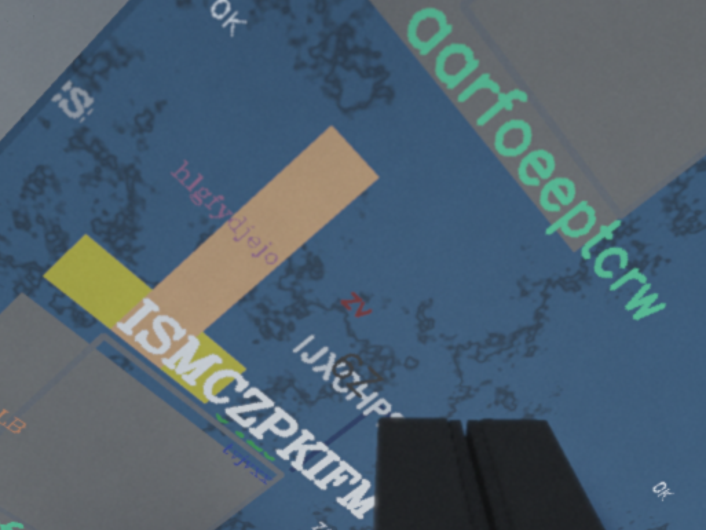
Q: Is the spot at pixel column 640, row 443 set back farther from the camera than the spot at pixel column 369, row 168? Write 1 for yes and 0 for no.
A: 1
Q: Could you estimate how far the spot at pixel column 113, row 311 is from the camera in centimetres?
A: 14.8 centimetres
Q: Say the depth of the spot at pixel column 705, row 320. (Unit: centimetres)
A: 15.7 centimetres
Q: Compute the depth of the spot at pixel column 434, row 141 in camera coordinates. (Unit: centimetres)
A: 13.6 centimetres
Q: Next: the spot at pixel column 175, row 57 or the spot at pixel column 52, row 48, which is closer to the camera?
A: The spot at pixel column 175, row 57
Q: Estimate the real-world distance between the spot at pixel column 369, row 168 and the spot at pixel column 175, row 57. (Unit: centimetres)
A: 4.3 centimetres
